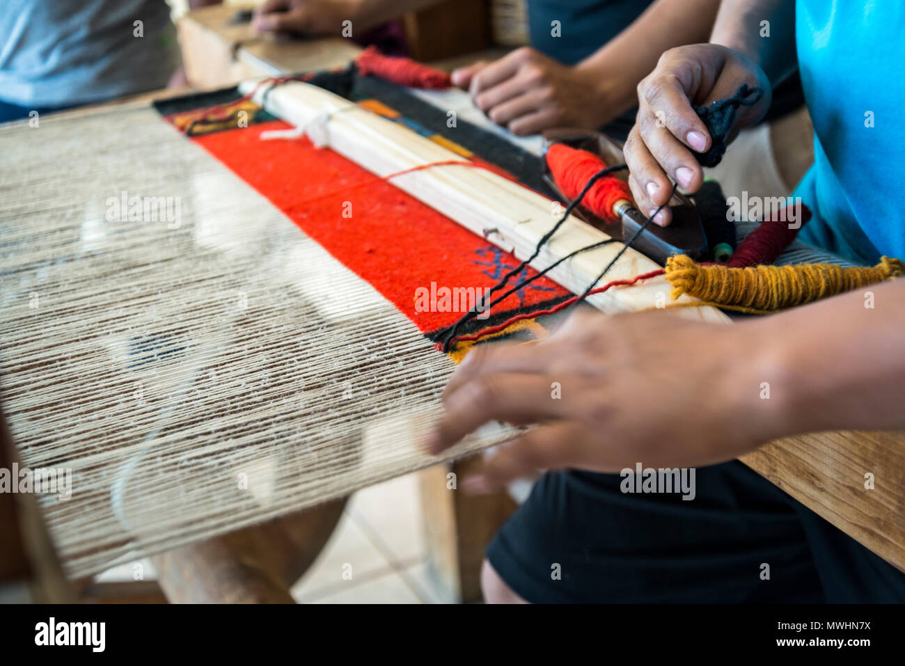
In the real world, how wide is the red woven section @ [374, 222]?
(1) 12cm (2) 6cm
(1)
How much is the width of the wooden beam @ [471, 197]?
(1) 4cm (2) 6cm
(1)
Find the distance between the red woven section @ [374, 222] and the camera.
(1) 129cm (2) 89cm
(2)
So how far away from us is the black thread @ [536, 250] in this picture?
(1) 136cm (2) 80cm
(2)
